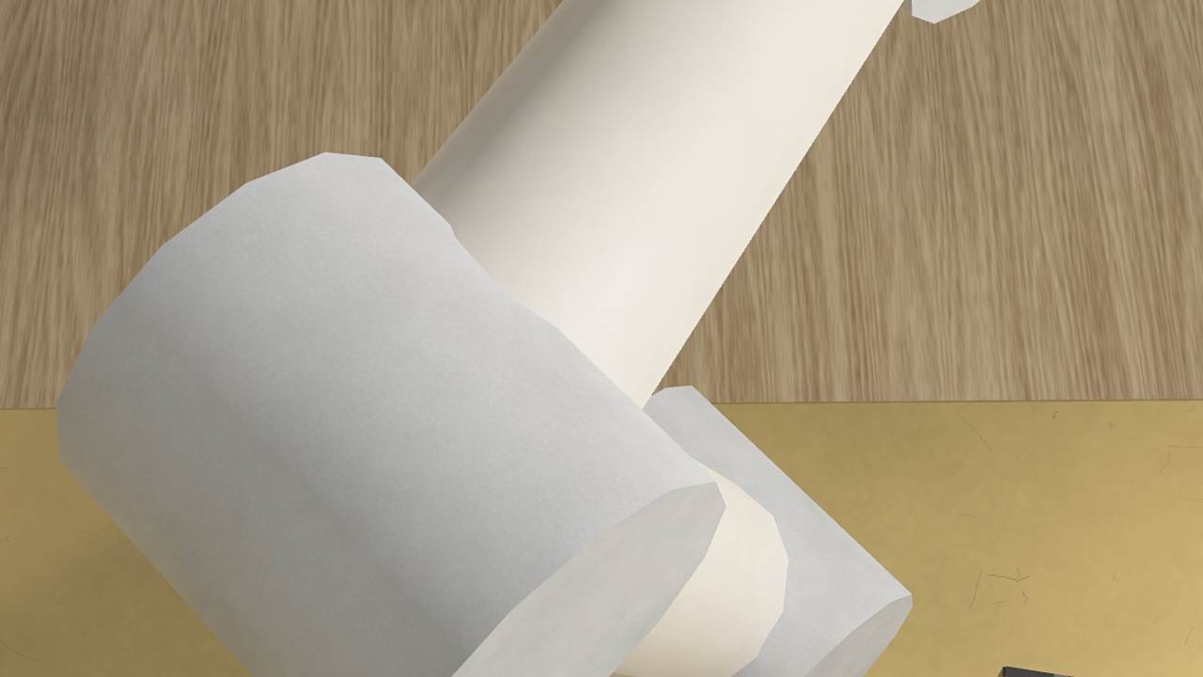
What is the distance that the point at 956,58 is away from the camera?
6.010 ft

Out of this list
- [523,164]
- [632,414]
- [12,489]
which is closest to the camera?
[632,414]

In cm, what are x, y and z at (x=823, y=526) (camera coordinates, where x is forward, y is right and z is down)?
(74.1, 7.7, 6.5)

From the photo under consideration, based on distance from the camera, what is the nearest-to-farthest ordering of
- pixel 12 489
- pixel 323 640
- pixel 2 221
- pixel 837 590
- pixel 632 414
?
pixel 323 640, pixel 632 414, pixel 837 590, pixel 12 489, pixel 2 221

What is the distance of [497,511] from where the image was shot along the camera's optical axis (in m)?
0.420

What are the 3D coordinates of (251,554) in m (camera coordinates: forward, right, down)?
(0.434, -0.071, 0.044)

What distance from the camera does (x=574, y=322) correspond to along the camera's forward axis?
0.473 meters

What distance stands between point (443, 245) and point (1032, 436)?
0.502m

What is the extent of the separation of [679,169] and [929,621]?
414 millimetres

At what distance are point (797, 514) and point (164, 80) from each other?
46.89 inches

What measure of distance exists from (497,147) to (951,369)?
1231mm

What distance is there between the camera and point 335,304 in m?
0.440

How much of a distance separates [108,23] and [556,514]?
59.20 inches

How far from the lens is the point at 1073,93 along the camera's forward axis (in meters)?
1.817

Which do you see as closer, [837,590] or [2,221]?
[837,590]

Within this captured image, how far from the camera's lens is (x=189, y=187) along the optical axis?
176.0cm

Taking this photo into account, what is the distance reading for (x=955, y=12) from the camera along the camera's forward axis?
70.0cm

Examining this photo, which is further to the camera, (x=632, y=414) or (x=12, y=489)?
(x=12, y=489)

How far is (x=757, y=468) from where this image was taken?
74.7 cm

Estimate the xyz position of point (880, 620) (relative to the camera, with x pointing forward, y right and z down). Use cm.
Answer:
(73.1, 9.5, 9.6)

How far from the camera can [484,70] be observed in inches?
71.58

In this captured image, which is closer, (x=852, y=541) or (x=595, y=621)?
(x=595, y=621)

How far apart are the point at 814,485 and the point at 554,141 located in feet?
1.405
